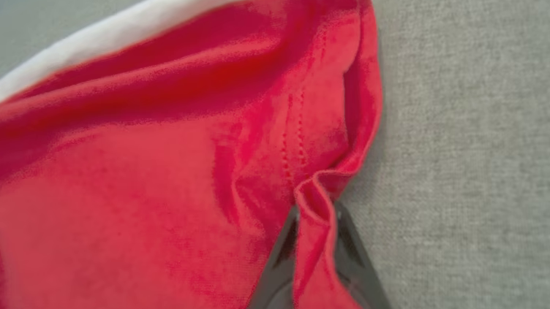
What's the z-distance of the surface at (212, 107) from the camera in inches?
5.3
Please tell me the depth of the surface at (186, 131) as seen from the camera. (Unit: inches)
5.1
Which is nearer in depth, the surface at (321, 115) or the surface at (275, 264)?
surface at (275, 264)
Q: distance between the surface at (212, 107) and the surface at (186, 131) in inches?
0.5
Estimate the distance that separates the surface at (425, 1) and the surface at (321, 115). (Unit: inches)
2.9
